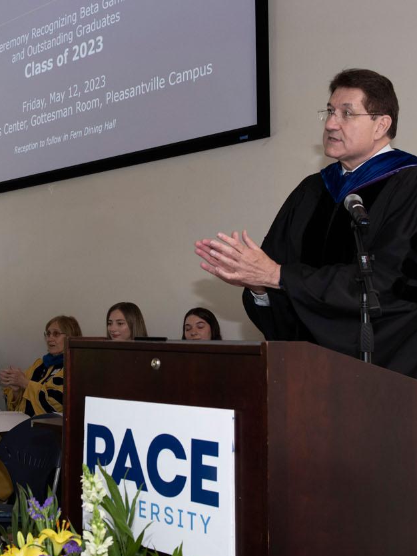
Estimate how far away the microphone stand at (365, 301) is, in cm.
172.9
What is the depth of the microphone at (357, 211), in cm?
171.7
